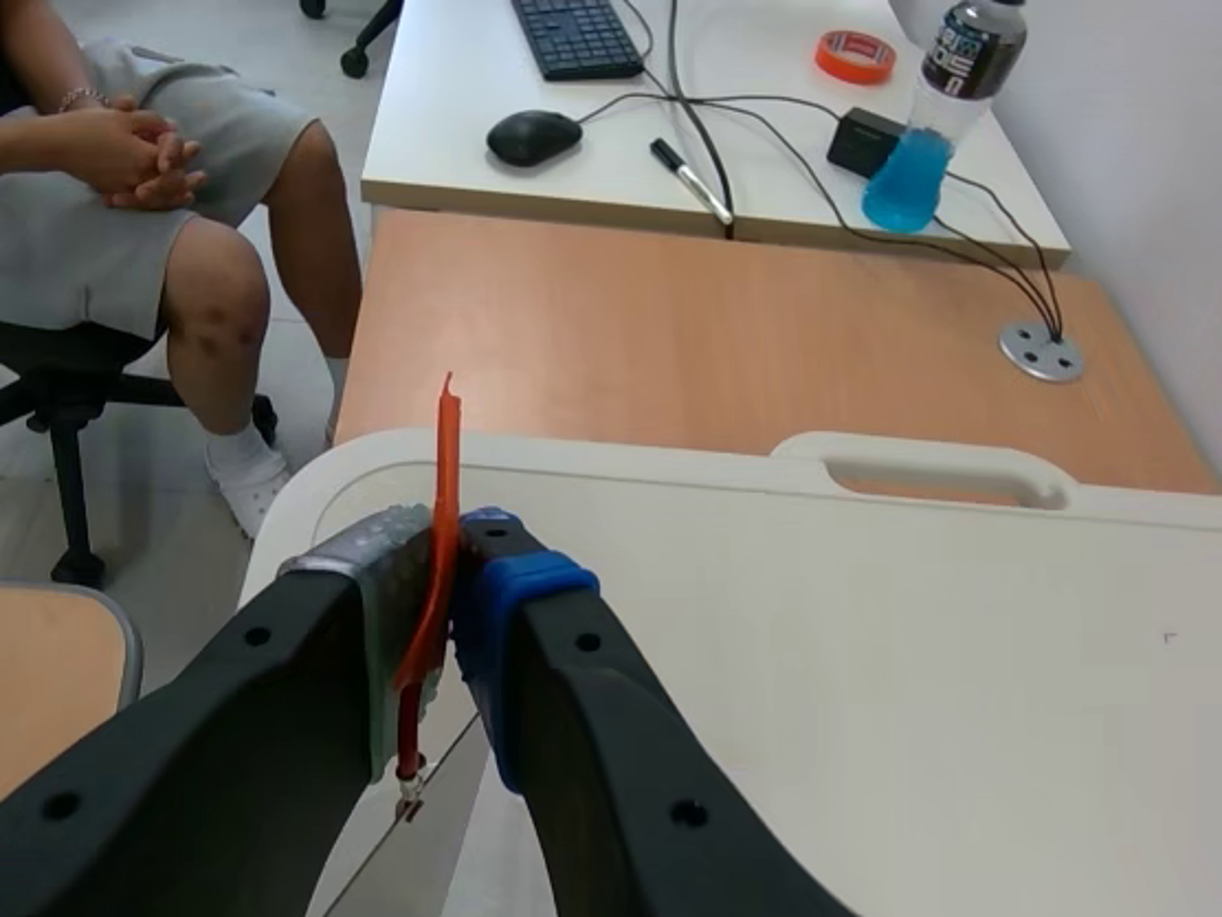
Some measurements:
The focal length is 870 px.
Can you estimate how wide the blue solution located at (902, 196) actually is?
2.3 inches.
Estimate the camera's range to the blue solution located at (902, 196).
31.3 inches.
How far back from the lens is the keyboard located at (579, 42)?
36.7 inches.
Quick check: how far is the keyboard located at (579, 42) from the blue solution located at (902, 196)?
15.4 inches.
